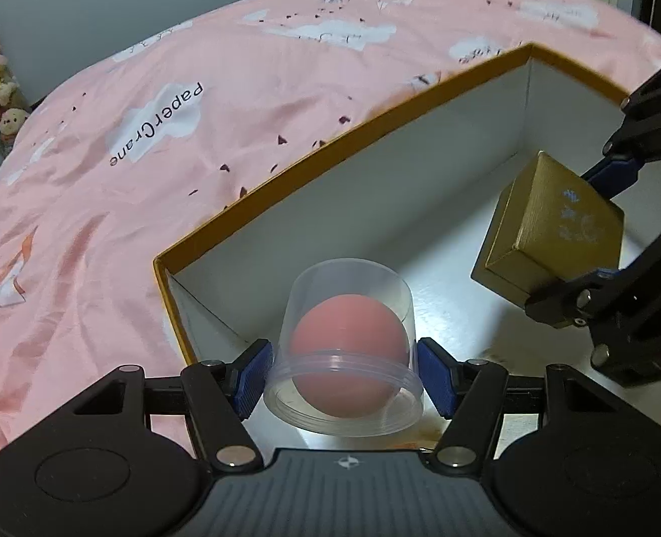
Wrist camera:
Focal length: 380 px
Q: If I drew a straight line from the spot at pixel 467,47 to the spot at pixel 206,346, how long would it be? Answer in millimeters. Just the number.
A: 590
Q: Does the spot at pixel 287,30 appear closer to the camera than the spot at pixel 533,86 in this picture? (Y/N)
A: N.
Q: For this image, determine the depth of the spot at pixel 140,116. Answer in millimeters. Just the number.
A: 453
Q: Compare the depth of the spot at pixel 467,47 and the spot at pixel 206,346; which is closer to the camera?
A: spot at pixel 206,346
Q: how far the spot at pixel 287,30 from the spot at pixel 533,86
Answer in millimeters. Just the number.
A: 519
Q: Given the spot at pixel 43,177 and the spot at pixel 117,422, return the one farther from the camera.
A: spot at pixel 43,177
